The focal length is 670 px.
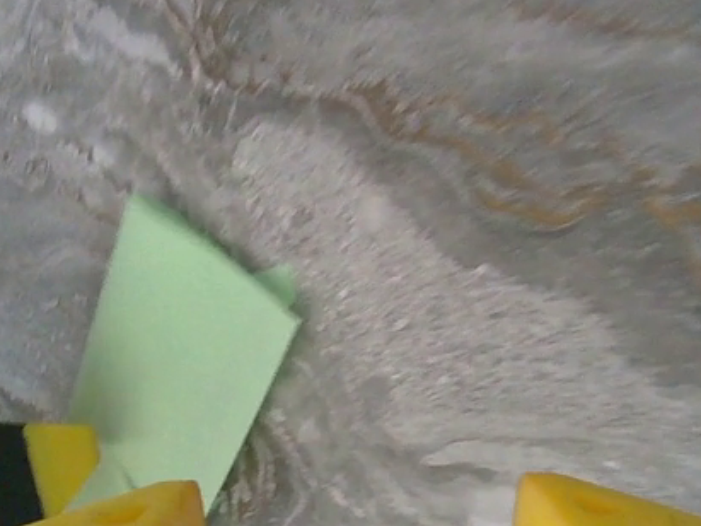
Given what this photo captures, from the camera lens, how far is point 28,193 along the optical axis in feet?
1.05

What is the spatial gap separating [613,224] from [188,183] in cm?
15.7

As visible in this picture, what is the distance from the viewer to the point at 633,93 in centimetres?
16.0

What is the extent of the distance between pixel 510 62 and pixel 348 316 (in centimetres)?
8.8

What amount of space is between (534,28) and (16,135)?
0.867 feet

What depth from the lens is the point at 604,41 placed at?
165mm

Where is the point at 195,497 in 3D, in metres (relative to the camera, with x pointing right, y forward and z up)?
(-0.021, 0.090, -0.032)

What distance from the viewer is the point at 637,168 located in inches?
6.28

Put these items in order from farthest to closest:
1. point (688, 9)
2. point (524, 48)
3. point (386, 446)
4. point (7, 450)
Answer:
point (7, 450), point (386, 446), point (524, 48), point (688, 9)

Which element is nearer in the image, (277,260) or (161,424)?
(277,260)

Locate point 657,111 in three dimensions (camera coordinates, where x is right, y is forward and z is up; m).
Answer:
(0.073, 0.157, 0.036)

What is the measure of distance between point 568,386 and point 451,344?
3.4cm

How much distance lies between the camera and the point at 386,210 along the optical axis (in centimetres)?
20.1

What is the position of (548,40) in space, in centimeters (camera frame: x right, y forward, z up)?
(5.2, 17.4, 5.8)

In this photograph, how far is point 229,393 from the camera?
0.772 feet

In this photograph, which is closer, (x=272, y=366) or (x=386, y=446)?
(x=386, y=446)

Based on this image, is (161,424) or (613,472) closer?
(613,472)

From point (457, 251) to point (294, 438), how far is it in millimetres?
84

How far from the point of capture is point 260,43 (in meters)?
0.23

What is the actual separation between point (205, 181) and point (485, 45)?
0.12 m

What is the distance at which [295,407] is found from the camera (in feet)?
0.72

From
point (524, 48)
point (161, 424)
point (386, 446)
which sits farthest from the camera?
point (161, 424)

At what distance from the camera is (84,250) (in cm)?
29.1
